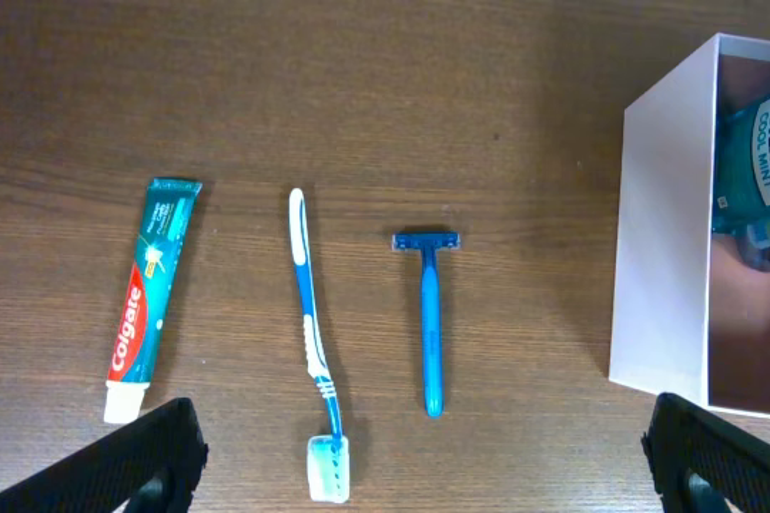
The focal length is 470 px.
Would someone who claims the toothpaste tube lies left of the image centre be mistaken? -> no
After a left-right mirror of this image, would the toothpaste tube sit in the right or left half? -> right
